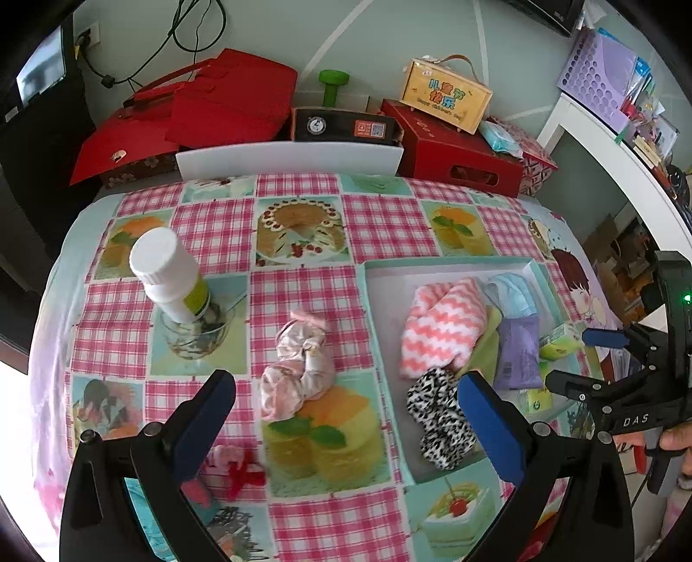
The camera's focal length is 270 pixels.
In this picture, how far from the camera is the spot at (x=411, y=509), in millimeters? approx. 192 mm
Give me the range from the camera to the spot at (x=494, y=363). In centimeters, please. approx. 26.5 cm
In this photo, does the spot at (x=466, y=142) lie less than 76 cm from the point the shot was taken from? yes
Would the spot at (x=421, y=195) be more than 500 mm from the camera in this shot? no
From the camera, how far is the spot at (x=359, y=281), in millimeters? approx. 306 mm
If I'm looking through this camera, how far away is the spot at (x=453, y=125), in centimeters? approx. 52.5 cm
